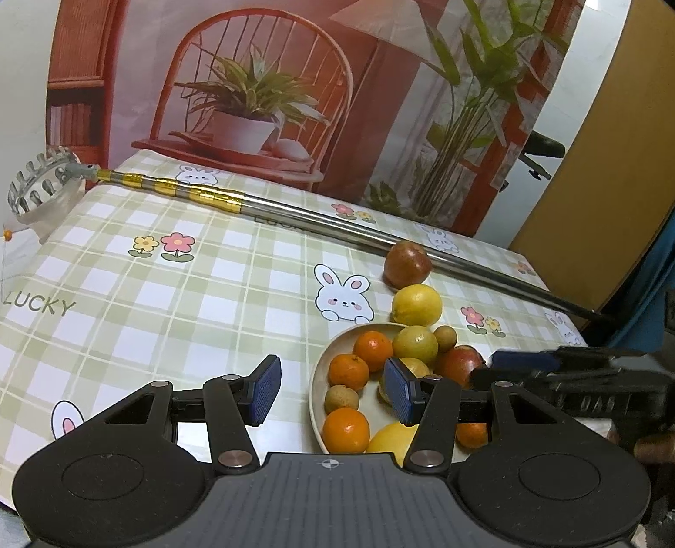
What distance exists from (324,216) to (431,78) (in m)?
0.466

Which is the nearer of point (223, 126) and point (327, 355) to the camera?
point (327, 355)

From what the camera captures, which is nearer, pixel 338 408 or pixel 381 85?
pixel 338 408

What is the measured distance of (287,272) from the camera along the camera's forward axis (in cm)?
37.5

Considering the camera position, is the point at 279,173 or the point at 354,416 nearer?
the point at 354,416

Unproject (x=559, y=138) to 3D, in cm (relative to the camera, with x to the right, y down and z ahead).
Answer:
(90.7, -56.2, 101.4)

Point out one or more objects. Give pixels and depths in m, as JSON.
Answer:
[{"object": "lemon", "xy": [416, 304], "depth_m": 0.341}, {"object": "beige plate", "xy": [316, 375], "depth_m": 0.250}, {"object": "long metal pole", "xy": [320, 223], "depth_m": 0.450}, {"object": "red apple", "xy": [408, 263], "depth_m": 0.399}]

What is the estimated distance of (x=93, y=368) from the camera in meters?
0.197

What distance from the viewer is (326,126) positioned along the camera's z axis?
67.6cm

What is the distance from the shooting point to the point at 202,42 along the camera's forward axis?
0.490 m

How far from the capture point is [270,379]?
0.395 ft

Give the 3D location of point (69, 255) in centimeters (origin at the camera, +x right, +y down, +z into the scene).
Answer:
(-29.1, -2.4, 26.4)

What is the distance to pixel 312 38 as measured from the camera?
53.1 cm

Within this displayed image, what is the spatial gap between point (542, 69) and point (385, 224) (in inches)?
25.57

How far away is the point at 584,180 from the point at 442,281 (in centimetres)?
50.9

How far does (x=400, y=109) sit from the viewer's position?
0.667 meters

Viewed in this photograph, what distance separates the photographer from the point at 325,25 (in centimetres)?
51.6

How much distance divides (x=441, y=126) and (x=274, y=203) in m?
0.508
